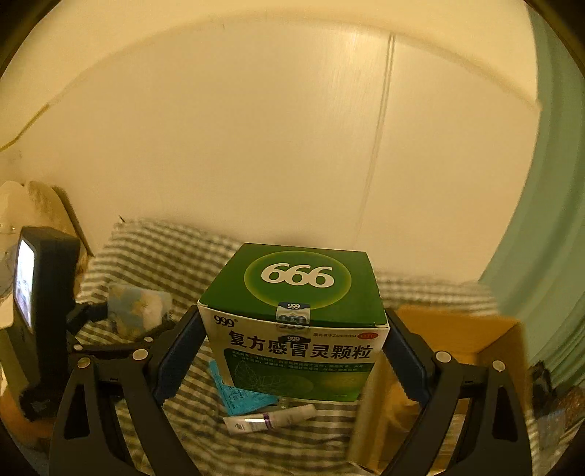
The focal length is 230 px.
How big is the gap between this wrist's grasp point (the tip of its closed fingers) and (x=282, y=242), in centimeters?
28.3

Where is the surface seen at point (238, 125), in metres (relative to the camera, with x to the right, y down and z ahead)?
(-0.079, -0.184, 0.305)

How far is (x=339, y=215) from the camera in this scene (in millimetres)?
361

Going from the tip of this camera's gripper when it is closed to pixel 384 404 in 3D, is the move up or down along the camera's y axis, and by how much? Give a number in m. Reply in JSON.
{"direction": "down", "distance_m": 0.101}

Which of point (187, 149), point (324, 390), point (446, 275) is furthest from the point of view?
point (446, 275)

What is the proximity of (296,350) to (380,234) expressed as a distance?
31.9cm

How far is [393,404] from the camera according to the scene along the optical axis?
213 millimetres

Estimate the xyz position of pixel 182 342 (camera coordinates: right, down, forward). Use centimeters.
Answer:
(-4.4, 4.0, 7.9)

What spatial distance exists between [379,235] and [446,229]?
0.130m

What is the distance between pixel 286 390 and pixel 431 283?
35.9cm

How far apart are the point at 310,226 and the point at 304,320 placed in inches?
11.93

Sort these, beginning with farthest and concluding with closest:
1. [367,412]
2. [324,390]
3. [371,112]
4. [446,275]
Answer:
1. [446,275]
2. [371,112]
3. [367,412]
4. [324,390]

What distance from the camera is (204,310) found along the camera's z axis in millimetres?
91

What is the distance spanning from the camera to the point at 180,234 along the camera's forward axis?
0.381 m

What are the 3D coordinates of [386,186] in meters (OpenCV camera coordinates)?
(0.148, -0.091, 0.318)

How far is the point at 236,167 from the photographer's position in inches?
13.61

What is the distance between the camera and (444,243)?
0.346 m

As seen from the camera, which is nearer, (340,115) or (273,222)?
(340,115)

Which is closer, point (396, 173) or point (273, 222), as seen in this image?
point (396, 173)

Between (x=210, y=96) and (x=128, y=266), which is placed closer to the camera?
(x=210, y=96)

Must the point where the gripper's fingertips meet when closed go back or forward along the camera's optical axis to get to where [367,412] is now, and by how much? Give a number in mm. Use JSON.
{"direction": "forward", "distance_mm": 43}

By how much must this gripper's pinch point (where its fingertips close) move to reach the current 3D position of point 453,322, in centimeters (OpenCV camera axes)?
(20.2, 6.0, 8.5)

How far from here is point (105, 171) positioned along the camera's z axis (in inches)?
15.30

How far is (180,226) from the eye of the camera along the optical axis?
39.4cm

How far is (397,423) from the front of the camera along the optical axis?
191mm

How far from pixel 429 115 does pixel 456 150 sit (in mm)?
71

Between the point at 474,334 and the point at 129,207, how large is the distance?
712mm
